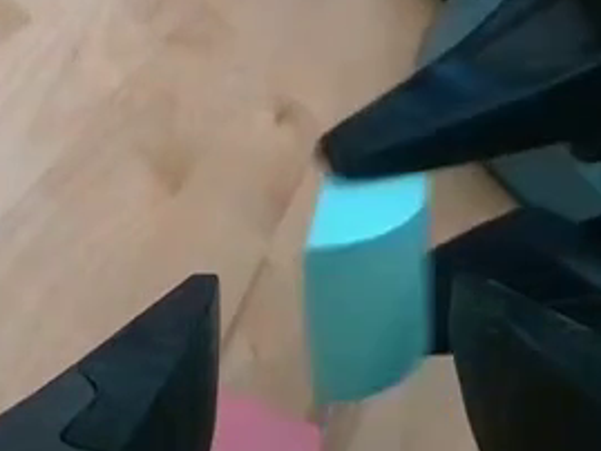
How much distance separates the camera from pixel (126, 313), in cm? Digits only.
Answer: 26.6
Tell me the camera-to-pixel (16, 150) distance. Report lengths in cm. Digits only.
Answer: 26.4
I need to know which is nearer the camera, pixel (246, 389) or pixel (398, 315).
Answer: pixel (398, 315)
